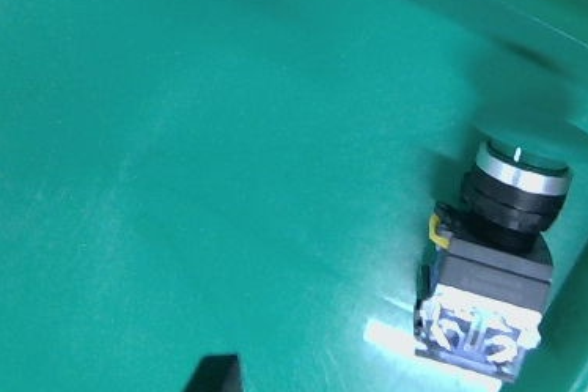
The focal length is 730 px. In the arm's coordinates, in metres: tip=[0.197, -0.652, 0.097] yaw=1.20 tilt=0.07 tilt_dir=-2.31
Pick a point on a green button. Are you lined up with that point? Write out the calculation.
Green button: at (505, 252)
Where the gripper would land: (457, 282)
Error right in the image ≈ 0.015 m
Error up in the image ≈ 0.009 m
Image right, in the arm's axes = (cos(yaw), sin(yaw)) = (cos(1.20), sin(1.20)) = (0.362, 0.932)
Image up, in the arm's axes = (-sin(yaw), cos(yaw)) = (-0.932, 0.362)
Move = error right · image right + error up · image up = 0.015 · (0.362, 0.932) + 0.009 · (-0.932, 0.362) = (-0.003, 0.017) m
New position = tip + move = (0.197, -0.652) + (-0.003, 0.017) = (0.194, -0.635) m
Distance to move = √((-0.003)² + 0.017²) = 0.017 m
Lined up (within 0.02 m)? 0.017 < 0.02, so yes
